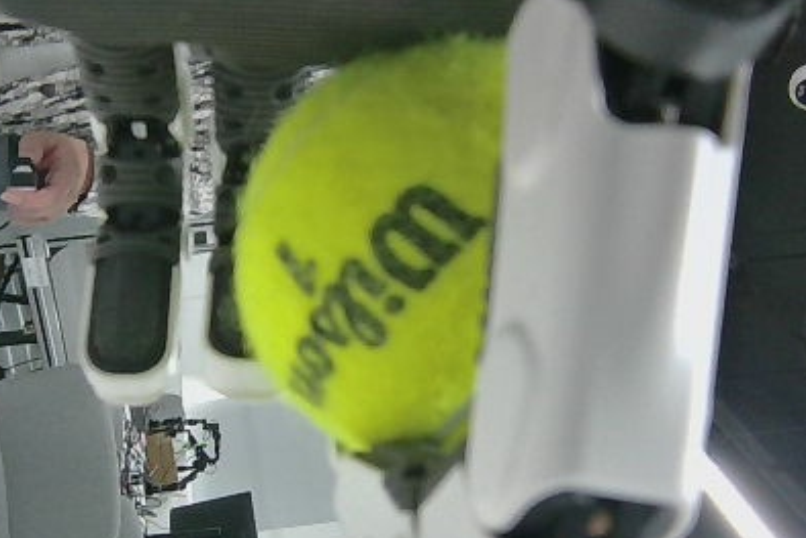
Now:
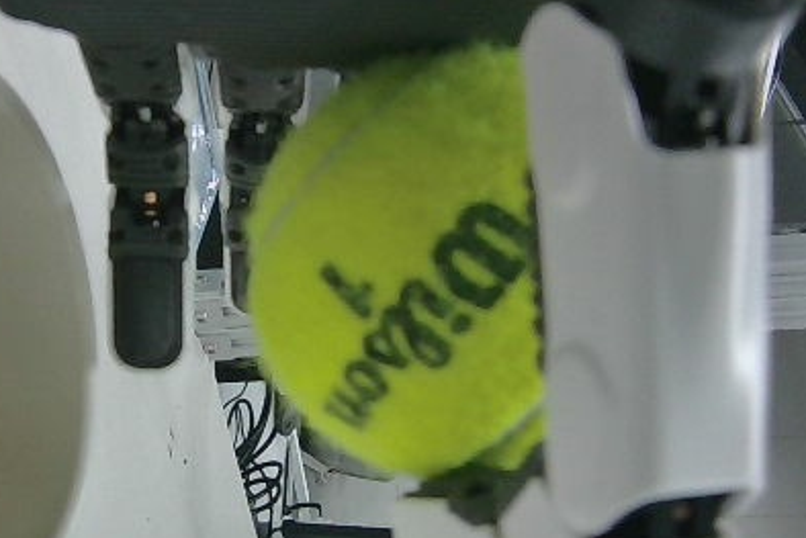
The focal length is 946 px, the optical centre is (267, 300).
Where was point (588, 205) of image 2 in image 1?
moved
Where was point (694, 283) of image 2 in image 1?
moved
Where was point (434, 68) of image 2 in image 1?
moved
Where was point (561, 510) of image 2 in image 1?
on the gripper
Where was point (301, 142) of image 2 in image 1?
moved
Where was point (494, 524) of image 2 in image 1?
on the gripper
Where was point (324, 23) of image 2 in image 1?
on the gripper
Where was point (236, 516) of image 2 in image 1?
out of view
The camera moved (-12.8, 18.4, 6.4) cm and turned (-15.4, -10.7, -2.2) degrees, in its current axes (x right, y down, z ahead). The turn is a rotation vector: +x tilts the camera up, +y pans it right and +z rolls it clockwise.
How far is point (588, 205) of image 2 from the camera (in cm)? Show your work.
In image 1: it moved, so can't triangulate
Depth ≈ 7.8 cm
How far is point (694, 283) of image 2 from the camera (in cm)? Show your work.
In image 1: it moved, so can't triangulate
Depth ≈ 7.5 cm
